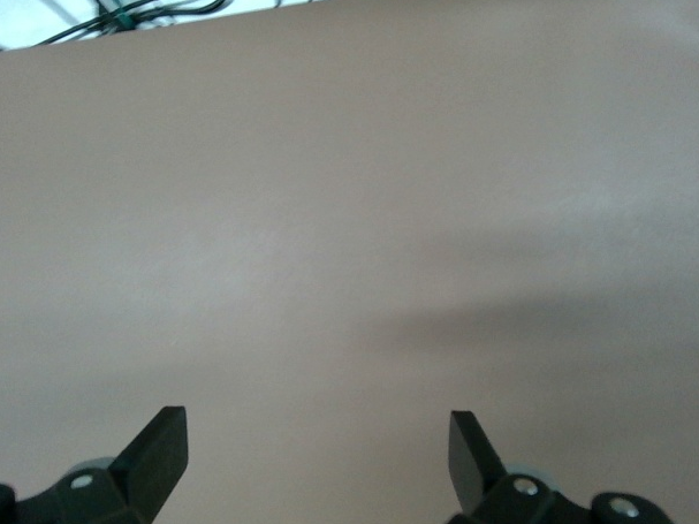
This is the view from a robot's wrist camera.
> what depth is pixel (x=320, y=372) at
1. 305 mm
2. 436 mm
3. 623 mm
2
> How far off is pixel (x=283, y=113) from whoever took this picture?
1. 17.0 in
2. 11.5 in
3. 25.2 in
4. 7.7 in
1
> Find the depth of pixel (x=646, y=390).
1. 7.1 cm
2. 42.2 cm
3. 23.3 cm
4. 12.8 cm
2
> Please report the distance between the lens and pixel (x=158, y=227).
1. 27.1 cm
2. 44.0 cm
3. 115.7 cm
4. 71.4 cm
2
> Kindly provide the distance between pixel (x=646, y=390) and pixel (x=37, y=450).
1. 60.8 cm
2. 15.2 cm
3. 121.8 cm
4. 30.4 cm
1
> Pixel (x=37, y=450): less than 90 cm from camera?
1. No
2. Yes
2
